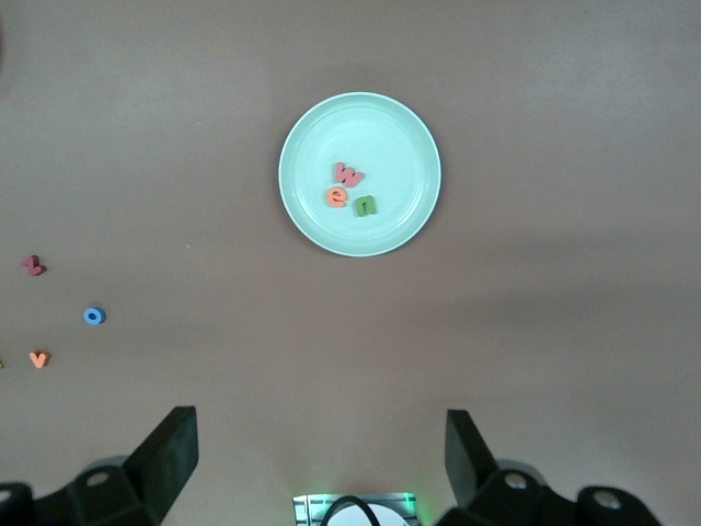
**Question:** Depth reading at the green plate at 383,136?
Options: 1.016 m | 1.981 m | 0.522 m | 3.860 m
**Answer:** 0.522 m

**Question:** Depth reading at point 654,433?
Options: 1.015 m | 1.635 m | 0.391 m | 0.630 m
**Answer:** 0.630 m

**Question:** Depth reading at point 234,103?
Options: 0.349 m | 0.777 m | 0.521 m
**Answer:** 0.521 m

**Question:** Depth reading at point 391,455?
Options: 0.266 m | 0.416 m | 1.019 m | 0.651 m
**Answer:** 0.651 m

**Question:** Depth reading at point 357,236?
Options: 3.410 m | 0.551 m | 1.857 m | 1.011 m
**Answer:** 0.551 m

**Question:** Depth reading at point 244,258?
Options: 0.573 m | 0.274 m
**Answer:** 0.573 m

